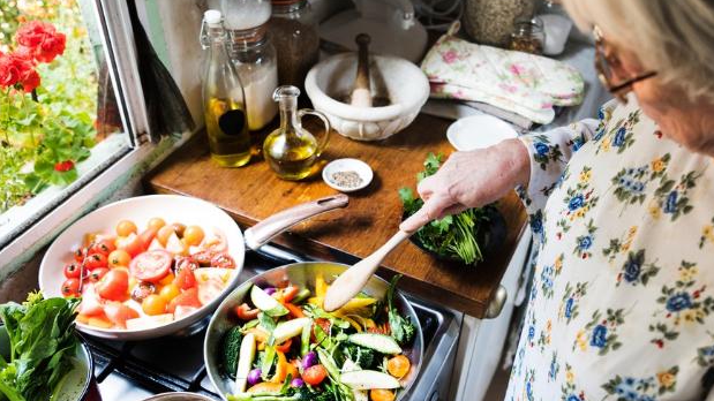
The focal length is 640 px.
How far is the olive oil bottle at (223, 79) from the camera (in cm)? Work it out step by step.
Opposite edges: (210, 10), (232, 167)
Real size: about 30.1 cm
Apparent size = sqrt((232 - 210)^2 + (167 - 10)^2) = 159 px
Distance = focal length * real size / apparent size = 640 * 30.1 / 159 = 121.2 cm
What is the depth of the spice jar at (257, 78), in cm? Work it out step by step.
Opposite edges: (249, 28), (264, 127)
Real size: about 19.7 cm
Apparent size = sqrt((264 - 249)^2 + (127 - 28)^2) = 100 px
Distance = focal length * real size / apparent size = 640 * 19.7 / 100 = 126.1 cm
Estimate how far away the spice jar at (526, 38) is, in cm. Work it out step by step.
Opposite edges: (533, 17), (533, 54)
Real size: about 9.8 cm
Apparent size = 54 - 17 = 37 px
Distance = focal length * real size / apparent size = 640 * 9.8 / 37 = 169.5 cm
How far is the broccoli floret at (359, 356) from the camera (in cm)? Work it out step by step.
Opposite edges: (343, 347), (378, 359)
Real size: about 5.5 cm
Apparent size = sqrt((378 - 343)^2 + (359 - 347)^2) = 37 px
Distance = focal length * real size / apparent size = 640 * 5.5 / 37 = 95.1 cm
